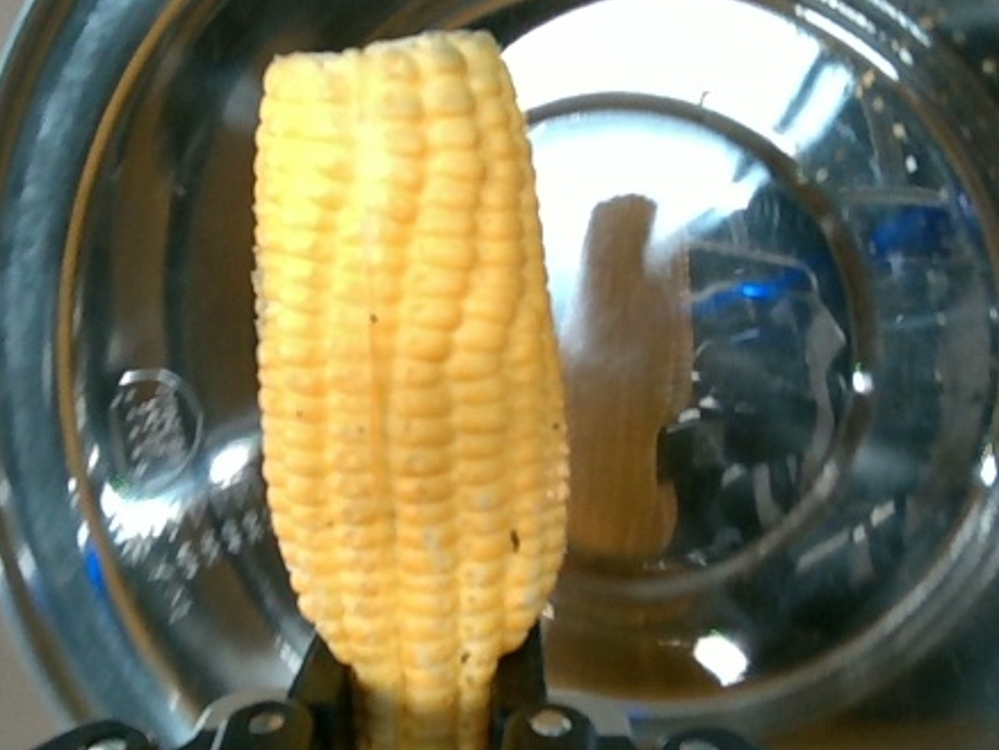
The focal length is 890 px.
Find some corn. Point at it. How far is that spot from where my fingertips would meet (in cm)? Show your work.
Where the fingertips would meet: at (435, 659), depth ≈ 16.4 cm
Corn: at (409, 381), depth ≈ 11.5 cm
Ahead = object depth − fingertip depth = 11.5 − 16.4 = -4.9 cm
Right of the fingertips ≈ 0.0 cm
Down from the fingertips ≈ -5.4 cm
Distance = √(ahead² + right² + down²) = √((-4.9)² + 0.0² + (-5.4)²) = 7.3 cm
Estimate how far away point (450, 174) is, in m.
0.112
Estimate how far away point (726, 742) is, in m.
0.110
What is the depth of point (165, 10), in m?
0.182
